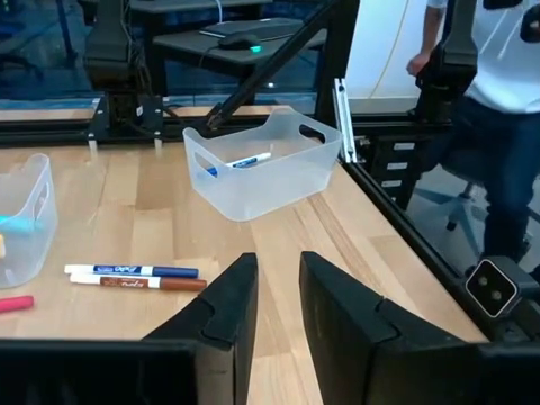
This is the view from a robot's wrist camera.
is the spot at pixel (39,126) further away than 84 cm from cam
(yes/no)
no
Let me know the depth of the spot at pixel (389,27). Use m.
approx. 2.971 m
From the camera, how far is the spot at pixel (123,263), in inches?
approx. 15.2 in
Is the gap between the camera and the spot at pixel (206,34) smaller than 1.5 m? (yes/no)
yes
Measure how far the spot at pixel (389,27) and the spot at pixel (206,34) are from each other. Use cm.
approx. 233.9 cm
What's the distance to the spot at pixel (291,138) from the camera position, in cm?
approx. 61.1 cm
